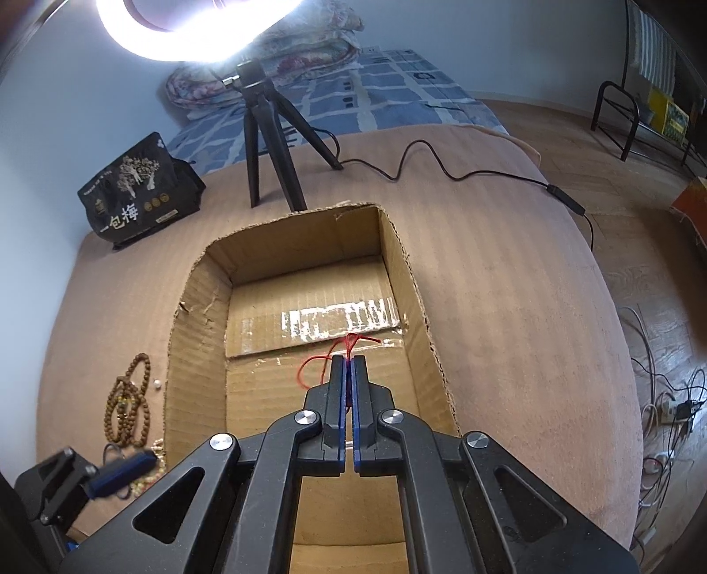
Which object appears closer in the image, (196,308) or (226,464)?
(226,464)

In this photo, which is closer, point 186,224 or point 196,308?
point 196,308

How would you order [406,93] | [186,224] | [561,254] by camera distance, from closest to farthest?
[561,254]
[186,224]
[406,93]

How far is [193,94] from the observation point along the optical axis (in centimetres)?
69.0

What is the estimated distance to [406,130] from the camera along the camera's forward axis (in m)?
0.375

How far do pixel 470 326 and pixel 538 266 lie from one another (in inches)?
4.08

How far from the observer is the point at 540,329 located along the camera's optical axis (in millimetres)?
189

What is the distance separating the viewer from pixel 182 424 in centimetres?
15.3

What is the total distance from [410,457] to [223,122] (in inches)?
36.29

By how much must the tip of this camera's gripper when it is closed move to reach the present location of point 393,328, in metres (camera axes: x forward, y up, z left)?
(0.080, 0.009, -0.035)

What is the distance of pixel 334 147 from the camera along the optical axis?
38.4 centimetres

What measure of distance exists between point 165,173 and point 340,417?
1.382ft

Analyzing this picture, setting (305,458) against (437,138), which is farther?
(437,138)

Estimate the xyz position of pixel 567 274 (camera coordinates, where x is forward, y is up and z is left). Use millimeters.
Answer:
(209, 19, -223)

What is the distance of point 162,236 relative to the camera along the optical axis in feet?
1.216

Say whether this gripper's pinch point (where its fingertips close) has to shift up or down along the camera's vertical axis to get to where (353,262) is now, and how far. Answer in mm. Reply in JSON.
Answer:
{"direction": "up", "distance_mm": 65}

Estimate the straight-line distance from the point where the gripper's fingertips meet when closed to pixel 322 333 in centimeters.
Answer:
9.3

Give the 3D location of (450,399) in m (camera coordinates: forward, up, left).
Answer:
(0.122, -0.053, -0.051)

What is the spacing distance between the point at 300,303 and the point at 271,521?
20.3cm

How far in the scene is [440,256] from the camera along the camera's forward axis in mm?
244

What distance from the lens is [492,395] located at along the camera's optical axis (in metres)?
0.172

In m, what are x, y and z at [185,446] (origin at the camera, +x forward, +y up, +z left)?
(0.147, -0.109, 0.115)

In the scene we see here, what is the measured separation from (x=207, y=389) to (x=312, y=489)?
113mm

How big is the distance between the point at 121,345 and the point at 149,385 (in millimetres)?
100

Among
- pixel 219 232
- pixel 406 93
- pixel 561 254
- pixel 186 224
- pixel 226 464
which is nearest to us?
pixel 226 464

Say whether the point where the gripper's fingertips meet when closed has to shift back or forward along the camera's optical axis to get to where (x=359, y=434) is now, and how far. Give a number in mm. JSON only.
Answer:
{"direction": "back", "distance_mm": 57}

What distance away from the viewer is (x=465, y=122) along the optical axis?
393 mm
